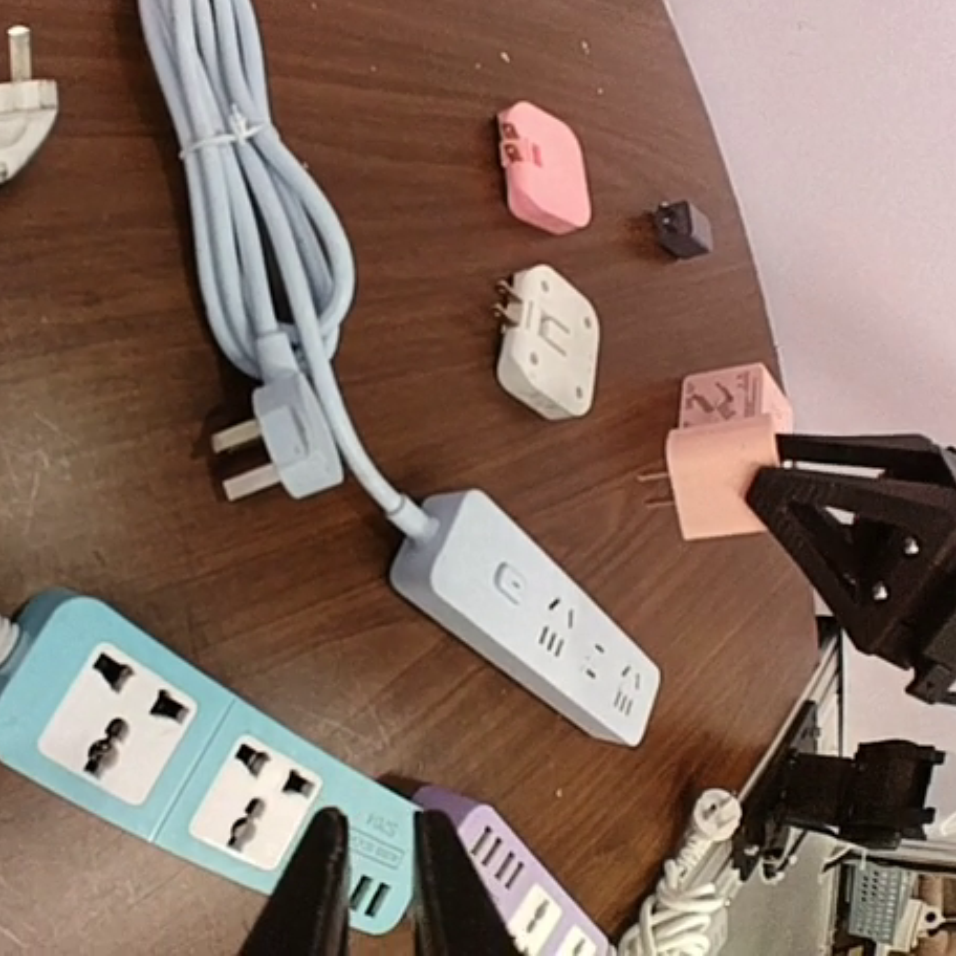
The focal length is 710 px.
> If an editor dragged the two together until they overlapped, respecting occlusion by depth, which of the light blue power strip at 93,709 or the white plug at 550,321 would get covered?
1. the white plug 2. the light blue power strip
1.
> Swiping on a touchscreen showing this image from the pink cube adapter at 539,149 straight over to the light blue power strip at 93,709, would the swipe go left or right?
1. right 2. left
2.
> If the white plug at 550,321 and the light blue power strip at 93,709 were accidentally swapped, on which side of the white plug at 550,321 would the light blue power strip at 93,709 then be, left or right?
1. right 2. left
1.
